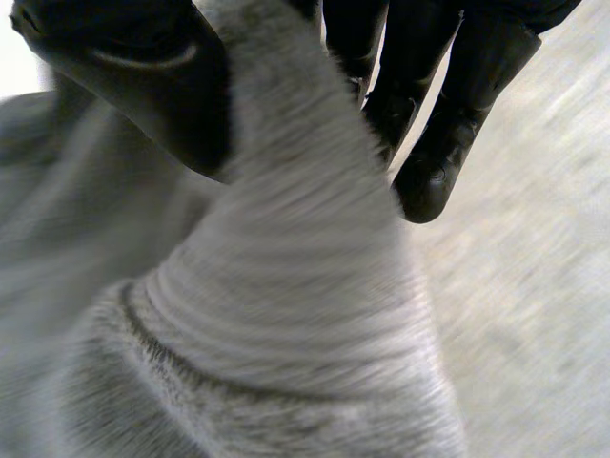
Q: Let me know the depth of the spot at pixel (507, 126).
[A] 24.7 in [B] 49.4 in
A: A
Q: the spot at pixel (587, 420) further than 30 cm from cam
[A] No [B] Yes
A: B
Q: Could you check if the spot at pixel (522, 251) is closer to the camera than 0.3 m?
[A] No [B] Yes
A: A
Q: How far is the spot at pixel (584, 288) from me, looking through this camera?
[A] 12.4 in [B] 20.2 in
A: B
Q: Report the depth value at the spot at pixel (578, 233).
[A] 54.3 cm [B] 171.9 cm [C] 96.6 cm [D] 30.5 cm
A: A
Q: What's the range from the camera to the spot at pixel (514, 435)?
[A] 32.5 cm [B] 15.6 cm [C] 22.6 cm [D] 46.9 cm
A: D
